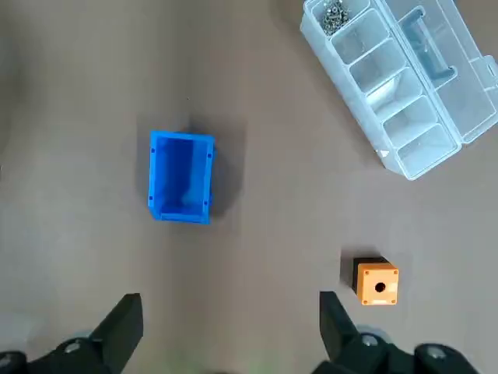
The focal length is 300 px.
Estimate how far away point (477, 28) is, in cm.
58.1
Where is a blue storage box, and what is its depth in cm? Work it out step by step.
Pixel: (182, 157)
Edges: (176, 221), (183, 133)
Span in pixels = √((183 − 176)² + (221 − 133)²) = 88 px
Real span ≈ 17.6 cm
Distance = focal length × real span ÷ span in pixels = 300 × 17.6 ÷ 88 = 60.0 cm
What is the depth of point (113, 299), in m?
0.68
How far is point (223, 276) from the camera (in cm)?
66.8
